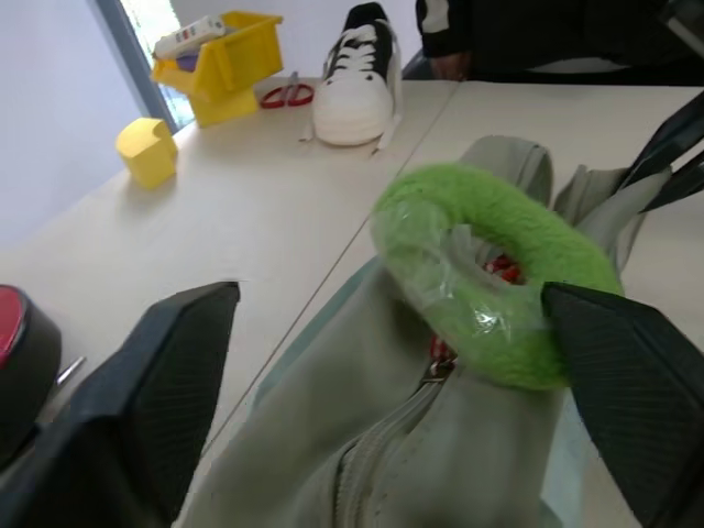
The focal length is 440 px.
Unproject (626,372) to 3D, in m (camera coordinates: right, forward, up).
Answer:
(0.045, 0.071, -0.017)

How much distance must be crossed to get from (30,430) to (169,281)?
16.3 centimetres

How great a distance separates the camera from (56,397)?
31.9 cm

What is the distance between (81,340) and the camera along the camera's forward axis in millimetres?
359

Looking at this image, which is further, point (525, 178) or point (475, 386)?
point (525, 178)

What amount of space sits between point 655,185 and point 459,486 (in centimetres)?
15.3

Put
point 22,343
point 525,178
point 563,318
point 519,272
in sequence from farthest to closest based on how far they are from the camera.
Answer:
1. point 22,343
2. point 525,178
3. point 519,272
4. point 563,318

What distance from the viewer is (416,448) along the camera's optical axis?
0.099 metres

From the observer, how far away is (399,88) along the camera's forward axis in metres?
0.622

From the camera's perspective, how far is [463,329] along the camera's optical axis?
0.329ft

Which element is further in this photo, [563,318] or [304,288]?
[304,288]

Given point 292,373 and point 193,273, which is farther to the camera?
point 193,273

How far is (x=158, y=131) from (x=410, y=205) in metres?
0.552

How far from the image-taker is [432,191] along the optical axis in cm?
11.6

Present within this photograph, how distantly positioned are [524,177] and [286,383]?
140 mm

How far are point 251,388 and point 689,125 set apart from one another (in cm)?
28.5

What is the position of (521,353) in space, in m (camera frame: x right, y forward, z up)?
(0.037, 0.096, -0.019)

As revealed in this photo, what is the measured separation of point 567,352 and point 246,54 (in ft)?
2.107

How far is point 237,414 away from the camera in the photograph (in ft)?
0.955

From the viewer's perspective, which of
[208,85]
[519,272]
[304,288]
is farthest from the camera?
[208,85]

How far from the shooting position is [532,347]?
96 mm

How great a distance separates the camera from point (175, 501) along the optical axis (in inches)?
2.70

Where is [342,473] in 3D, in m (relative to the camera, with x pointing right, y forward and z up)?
(-0.003, 0.099, -0.047)
